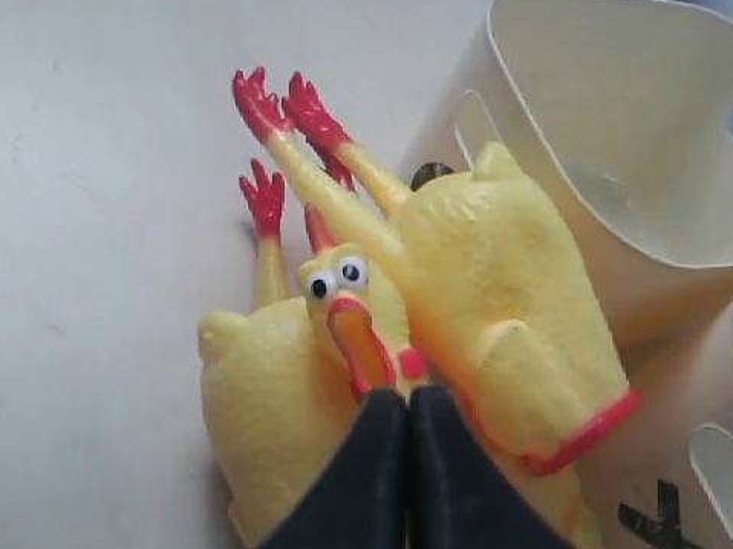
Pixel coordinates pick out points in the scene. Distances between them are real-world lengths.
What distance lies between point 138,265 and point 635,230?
1.153 ft

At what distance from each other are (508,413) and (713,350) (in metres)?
0.104

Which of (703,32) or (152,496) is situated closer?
(152,496)

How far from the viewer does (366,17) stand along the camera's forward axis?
0.557 m

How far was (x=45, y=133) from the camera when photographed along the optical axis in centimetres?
39.9

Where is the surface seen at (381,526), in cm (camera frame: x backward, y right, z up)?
(-7.9, 0.2, -2.6)

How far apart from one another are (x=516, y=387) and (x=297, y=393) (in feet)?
0.263

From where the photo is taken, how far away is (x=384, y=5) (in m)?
0.573

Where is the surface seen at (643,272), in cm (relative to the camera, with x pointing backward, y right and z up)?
(-33.0, 12.3, 0.1)

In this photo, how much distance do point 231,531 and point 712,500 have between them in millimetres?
204

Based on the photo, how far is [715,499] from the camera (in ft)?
1.054

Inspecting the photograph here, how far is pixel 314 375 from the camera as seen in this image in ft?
0.927

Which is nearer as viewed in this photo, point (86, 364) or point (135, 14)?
point (86, 364)

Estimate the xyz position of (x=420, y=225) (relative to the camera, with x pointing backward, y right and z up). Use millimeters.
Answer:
(-291, 21, 19)

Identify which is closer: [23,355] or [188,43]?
[23,355]

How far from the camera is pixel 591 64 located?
466 mm

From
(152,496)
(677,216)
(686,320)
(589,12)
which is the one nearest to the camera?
(152,496)

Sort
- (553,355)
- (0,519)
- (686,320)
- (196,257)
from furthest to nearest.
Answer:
(196,257)
(686,320)
(0,519)
(553,355)

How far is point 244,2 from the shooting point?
51.3 centimetres

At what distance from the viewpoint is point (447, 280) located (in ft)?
0.927

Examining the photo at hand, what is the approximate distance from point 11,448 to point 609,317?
10.78 inches

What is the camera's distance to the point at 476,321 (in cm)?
28.0

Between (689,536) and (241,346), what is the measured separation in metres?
0.214
